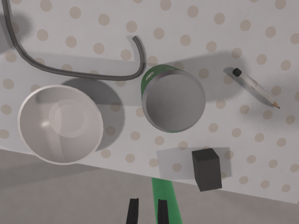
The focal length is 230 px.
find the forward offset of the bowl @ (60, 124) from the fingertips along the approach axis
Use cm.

about 19.2 centimetres

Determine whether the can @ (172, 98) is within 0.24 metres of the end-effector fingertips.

yes

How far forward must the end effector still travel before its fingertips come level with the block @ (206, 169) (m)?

about 0.175 metres

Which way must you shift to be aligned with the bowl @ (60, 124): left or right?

left

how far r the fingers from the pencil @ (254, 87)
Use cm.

about 26.4 centimetres

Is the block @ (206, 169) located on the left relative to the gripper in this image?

no

